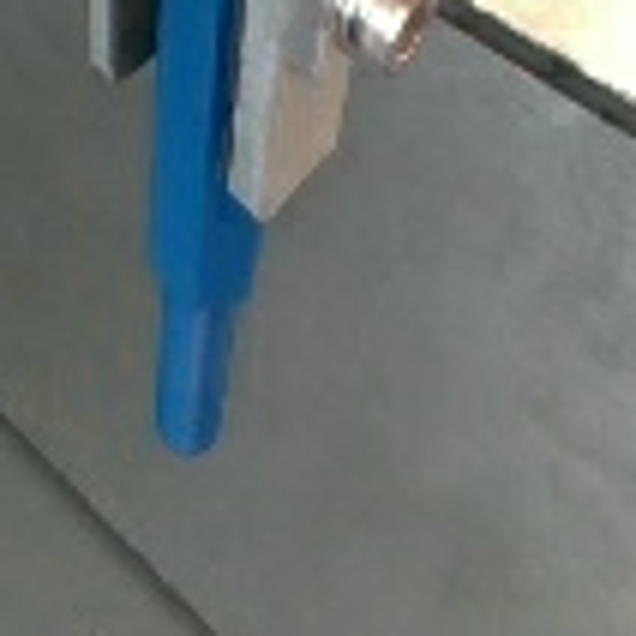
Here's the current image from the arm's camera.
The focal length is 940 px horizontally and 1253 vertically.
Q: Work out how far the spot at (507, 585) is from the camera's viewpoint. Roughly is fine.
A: 35 cm
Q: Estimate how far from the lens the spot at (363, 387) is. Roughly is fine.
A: 36 cm
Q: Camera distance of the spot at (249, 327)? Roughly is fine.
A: 38 cm
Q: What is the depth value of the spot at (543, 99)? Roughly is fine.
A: 35 cm
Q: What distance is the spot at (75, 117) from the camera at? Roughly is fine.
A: 40 cm
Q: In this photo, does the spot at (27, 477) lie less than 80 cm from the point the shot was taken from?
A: Yes
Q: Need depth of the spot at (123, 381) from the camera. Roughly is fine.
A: 39 cm
